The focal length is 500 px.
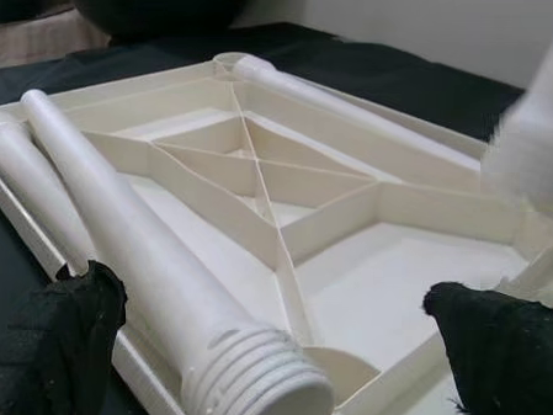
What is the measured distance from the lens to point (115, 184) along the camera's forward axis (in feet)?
1.035

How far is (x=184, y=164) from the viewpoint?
431 millimetres

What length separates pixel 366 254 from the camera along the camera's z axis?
0.361 meters

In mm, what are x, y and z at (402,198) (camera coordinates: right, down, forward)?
(97, -6, 393)

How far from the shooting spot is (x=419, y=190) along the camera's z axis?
0.387 metres

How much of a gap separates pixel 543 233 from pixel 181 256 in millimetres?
261

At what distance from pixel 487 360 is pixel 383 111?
453 mm

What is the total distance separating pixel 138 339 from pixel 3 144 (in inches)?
10.24

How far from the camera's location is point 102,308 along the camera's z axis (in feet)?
0.304

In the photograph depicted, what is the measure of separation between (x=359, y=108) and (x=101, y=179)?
28.7cm

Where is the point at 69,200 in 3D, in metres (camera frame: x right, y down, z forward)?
(-0.139, -0.005, 0.327)

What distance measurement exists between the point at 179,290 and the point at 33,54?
997 millimetres

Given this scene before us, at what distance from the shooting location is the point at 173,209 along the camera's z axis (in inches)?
15.59

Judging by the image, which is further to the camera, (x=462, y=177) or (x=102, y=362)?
(x=462, y=177)

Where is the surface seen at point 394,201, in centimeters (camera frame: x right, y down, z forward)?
(9.1, -0.4, 39.5)

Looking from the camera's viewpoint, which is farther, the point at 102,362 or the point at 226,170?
the point at 226,170

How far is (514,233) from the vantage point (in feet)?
1.221

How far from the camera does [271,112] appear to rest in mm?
569

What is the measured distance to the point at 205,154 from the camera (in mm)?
426

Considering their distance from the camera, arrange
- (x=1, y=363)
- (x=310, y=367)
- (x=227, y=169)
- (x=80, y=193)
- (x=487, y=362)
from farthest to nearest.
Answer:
(x=227, y=169) > (x=80, y=193) > (x=310, y=367) > (x=487, y=362) > (x=1, y=363)

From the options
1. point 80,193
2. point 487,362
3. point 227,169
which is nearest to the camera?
point 487,362

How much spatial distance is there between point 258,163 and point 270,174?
0.014 meters

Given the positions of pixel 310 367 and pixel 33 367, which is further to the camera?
pixel 310 367
